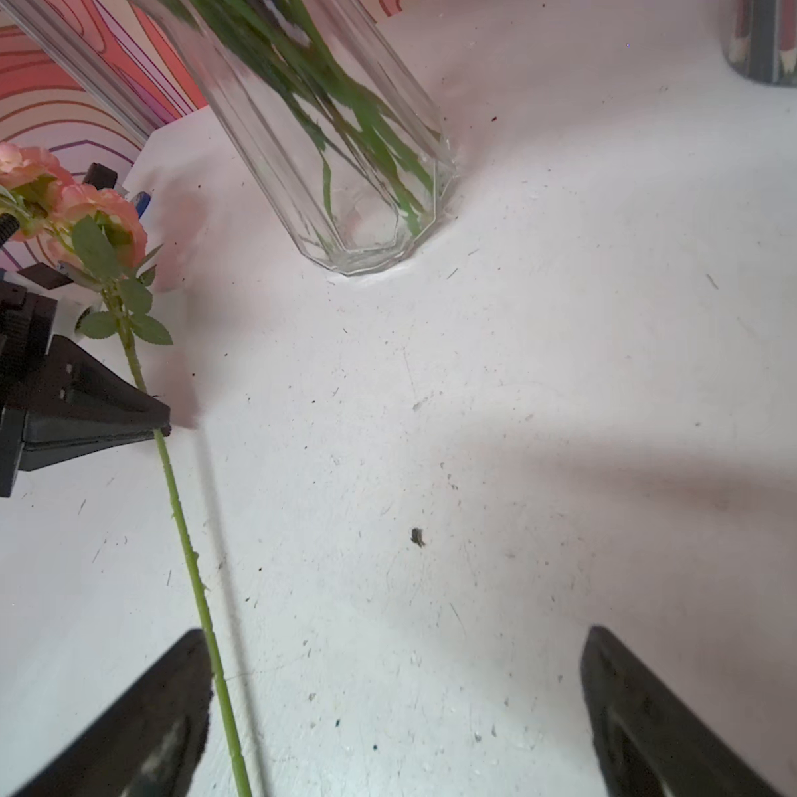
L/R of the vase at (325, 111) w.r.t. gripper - Left
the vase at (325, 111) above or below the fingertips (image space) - Above
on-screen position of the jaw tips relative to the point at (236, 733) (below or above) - Above
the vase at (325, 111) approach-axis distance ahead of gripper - 18.9cm
